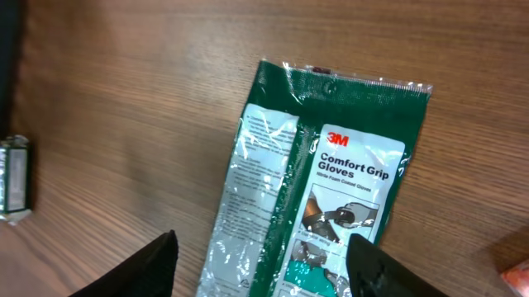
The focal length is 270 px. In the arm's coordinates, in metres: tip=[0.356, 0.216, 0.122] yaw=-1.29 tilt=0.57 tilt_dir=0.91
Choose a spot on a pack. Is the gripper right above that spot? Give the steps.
Pack: pixel (329, 123)
Where the gripper would land: (319, 195)
Error right in the picture ≈ 0.008 m
Error up in the picture ≈ 0.057 m
Picture right, in the arm's axes = (cos(yaw), sin(yaw)) = (cos(-1.29), sin(-1.29)) = (0.277, -0.961)
Picture up, in the arm's axes = (-sin(yaw), cos(yaw)) = (0.961, 0.277)
Move = error right × picture right + error up × picture up = 0.008 × (0.277, -0.961) + 0.057 × (0.961, 0.277) = (0.057, 0.008) m
New position = tip + move = (0.356, 0.216) + (0.057, 0.008) = (0.413, 0.224) m
Distance to move = √(0.057² + 0.008²) = 0.058 m
Lined up (within 0.02 m)? 0.058 ≥ 0.02, so no
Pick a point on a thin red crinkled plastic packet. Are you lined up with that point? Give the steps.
Thin red crinkled plastic packet: pixel (515, 276)
Where the gripper would land: (319, 195)
Error right in the picture ≈ 0.120 m
Error up in the picture ≈ -0.042 m
Picture right, in the arm's axes = (cos(yaw), sin(yaw)) = (cos(-1.29), sin(-1.29)) = (0.277, -0.961)
Picture up, in the arm's axes = (-sin(yaw), cos(yaw)) = (0.961, 0.277)
Move = error right × picture right + error up × picture up = 0.120 × (0.277, -0.961) + (-0.042) × (0.961, 0.277) = (-0.007, -0.127) m
New position = tip + move = (0.356, 0.216) + (-0.007, -0.127) = (0.349, 0.089) m
Distance to move = √((-0.007)² + (-0.127)²) = 0.127 m
Lined up (within 0.02 m)? 0.127 ≥ 0.02, so no
